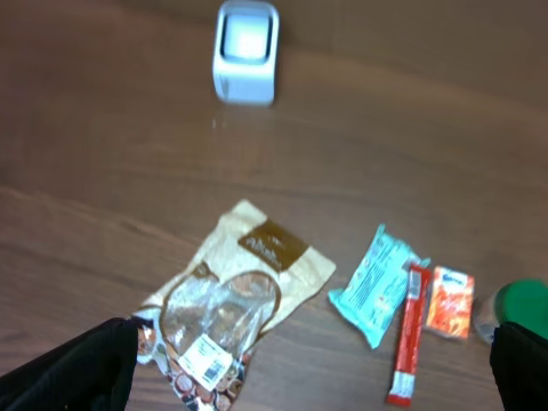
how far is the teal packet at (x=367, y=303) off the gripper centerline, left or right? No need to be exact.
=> right 58 millimetres
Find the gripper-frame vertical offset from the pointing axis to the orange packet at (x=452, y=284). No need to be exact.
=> down 206 millimetres
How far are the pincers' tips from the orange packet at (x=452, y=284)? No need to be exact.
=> 398 millimetres
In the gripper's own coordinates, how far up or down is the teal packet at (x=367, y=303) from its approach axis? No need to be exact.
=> down 216 millimetres
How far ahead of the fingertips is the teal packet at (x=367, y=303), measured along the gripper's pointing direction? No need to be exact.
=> 277 millimetres
